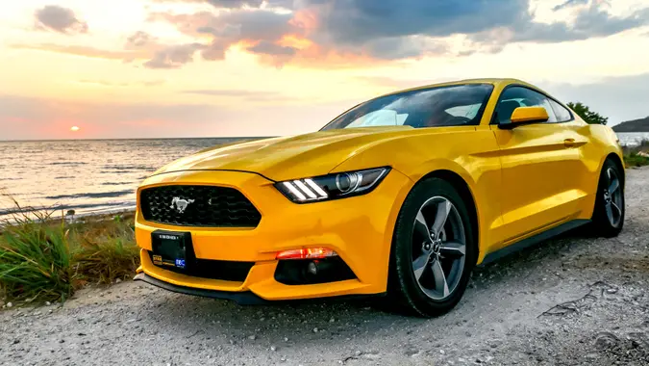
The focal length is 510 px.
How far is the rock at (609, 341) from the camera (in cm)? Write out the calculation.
Endpoints: (595, 340), (619, 340)
Real size ≈ 11.8 cm
Apparent size = 619 - 595 = 24 px
Distance = focal length × real size / apparent size = 510 × 11.8 / 24 = 250.8 cm
